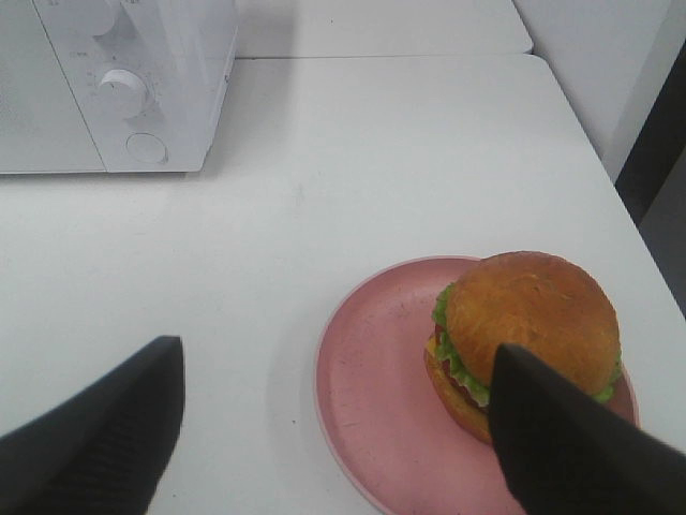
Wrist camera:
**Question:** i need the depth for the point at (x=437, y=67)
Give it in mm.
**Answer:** 668mm or so.

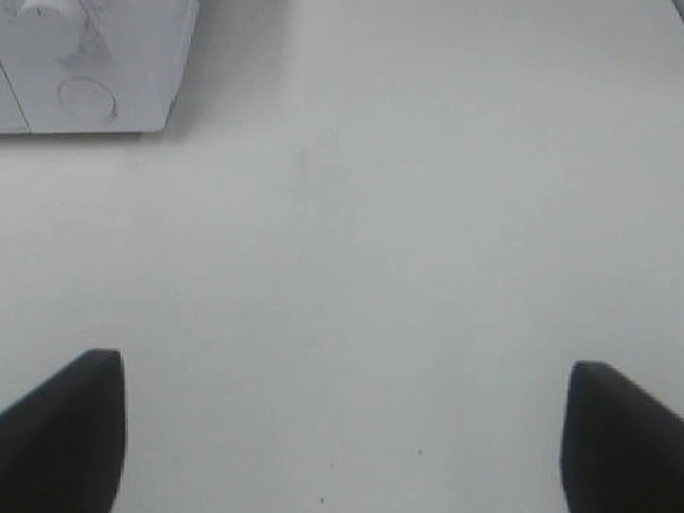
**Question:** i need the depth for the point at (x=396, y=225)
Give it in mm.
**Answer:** 481mm or so.

